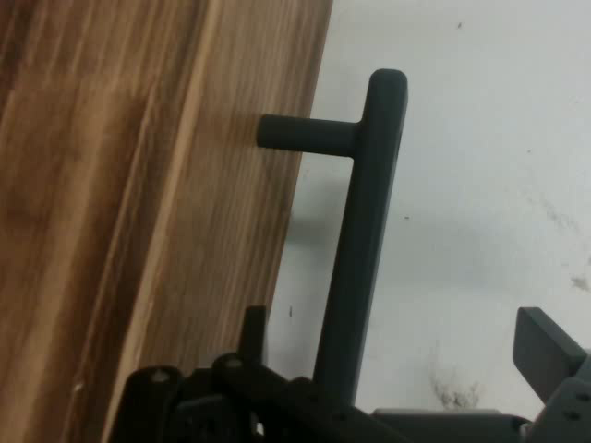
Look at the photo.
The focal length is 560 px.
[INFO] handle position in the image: [362, 250]
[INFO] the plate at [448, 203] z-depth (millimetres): Not in this picture.
